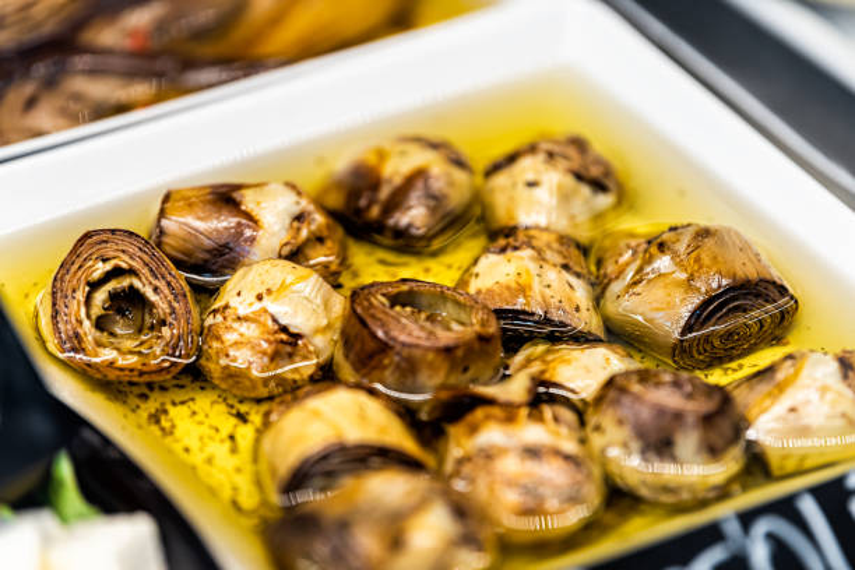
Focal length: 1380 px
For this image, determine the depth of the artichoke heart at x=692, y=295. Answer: The range from the camera to the artichoke heart at x=692, y=295 is 34.0 cm.
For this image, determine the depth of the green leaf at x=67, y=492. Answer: The range from the camera to the green leaf at x=67, y=492 is 29.2 cm.
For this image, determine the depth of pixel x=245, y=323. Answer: The range from the camera to pixel x=245, y=323 is 33.0 cm.
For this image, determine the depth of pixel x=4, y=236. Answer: The range from the camera to pixel x=4, y=236 is 37.3 cm.
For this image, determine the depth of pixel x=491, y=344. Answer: The range from the camera to pixel x=491, y=344 is 31.5 cm.
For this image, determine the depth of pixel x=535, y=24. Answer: The range from the camera to pixel x=535, y=24 is 44.9 cm.
